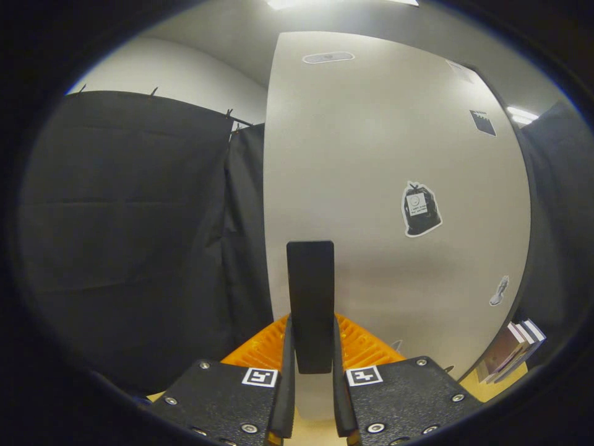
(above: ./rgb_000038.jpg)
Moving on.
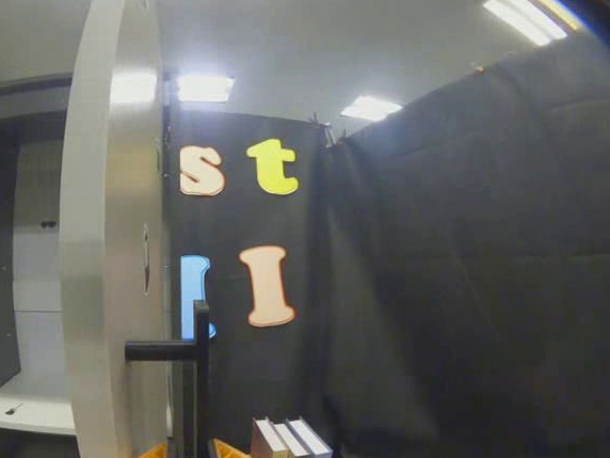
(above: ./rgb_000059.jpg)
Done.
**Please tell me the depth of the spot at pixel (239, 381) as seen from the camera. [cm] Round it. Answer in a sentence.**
The depth is 100 cm.

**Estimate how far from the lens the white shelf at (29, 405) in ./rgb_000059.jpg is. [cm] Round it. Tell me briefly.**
About 15 cm.

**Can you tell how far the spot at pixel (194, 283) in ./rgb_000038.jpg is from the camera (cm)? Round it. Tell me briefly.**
About 36 cm.

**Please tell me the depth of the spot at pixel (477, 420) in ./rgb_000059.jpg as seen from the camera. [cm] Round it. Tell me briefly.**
Close to 66 cm.

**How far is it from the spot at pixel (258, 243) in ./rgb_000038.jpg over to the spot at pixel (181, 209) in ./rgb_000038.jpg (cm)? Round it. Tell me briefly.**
Just about 18 cm.

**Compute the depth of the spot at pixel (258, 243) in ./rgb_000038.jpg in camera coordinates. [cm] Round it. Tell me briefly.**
Looks like 41 cm.

